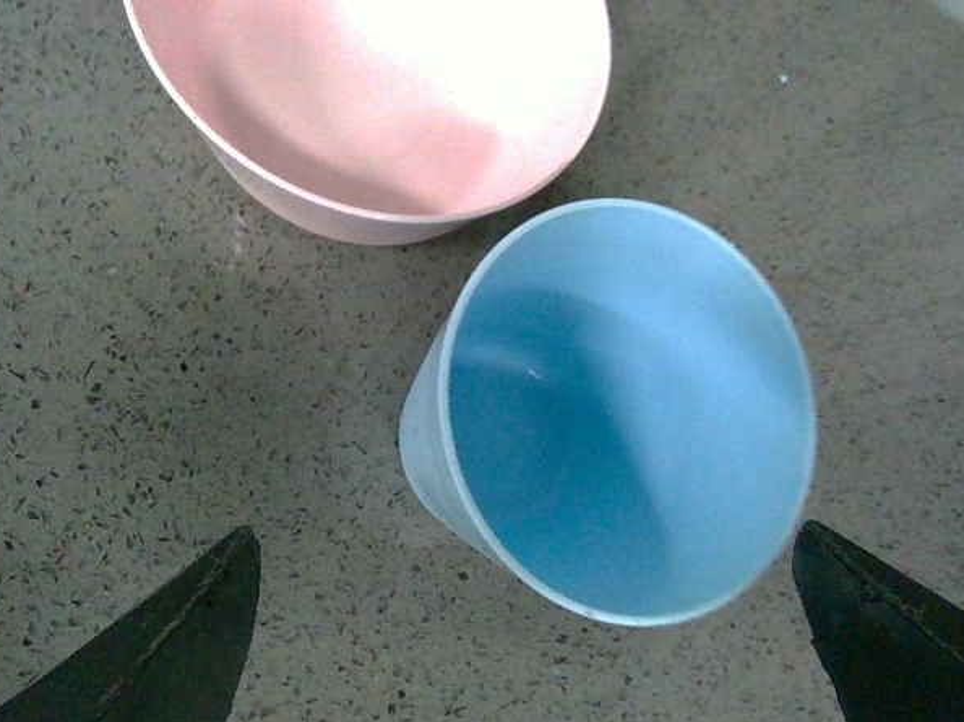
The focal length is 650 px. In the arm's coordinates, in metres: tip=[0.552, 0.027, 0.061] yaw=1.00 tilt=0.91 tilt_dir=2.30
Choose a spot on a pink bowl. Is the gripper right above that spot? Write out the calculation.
Pink bowl: at (382, 122)
Going straight down, the gripper lands at: (398, 576)
Offset right in the picture ≈ -0.018 m
Offset up in the picture ≈ 0.128 m
Picture right, in the arm's axes = (cos(yaw), sin(yaw)) = (cos(1.00), sin(1.00)) = (0.540, 0.841)
Picture up, in the arm's axes = (-sin(yaw), cos(yaw)) = (-0.841, 0.540)
Move = offset right × picture right + offset up × picture up = -0.018 × (0.540, 0.841) + 0.128 × (-0.841, 0.540) = (-0.117, 0.054) m
New position = tip + move = (0.552, 0.027) + (-0.117, 0.054) = (0.435, 0.081) m
Distance to move = √((-0.117)² + 0.054²) = 0.129 m
Lined up (within 0.02 m)? 0.129 ≥ 0.02, so no
